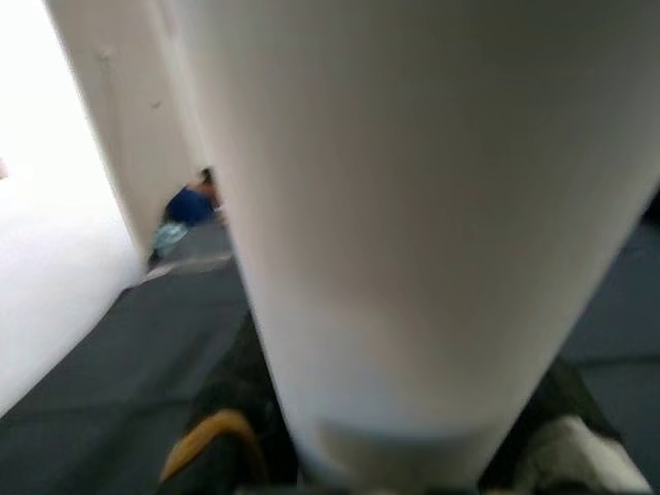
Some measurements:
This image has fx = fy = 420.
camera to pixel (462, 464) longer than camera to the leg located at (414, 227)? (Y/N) Y
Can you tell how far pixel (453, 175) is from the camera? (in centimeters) 3.8 cm
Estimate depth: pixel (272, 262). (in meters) 0.051 m
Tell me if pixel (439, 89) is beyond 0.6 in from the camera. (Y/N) Y
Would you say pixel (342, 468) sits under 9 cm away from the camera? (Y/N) Y
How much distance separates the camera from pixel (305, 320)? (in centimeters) 5.4 cm
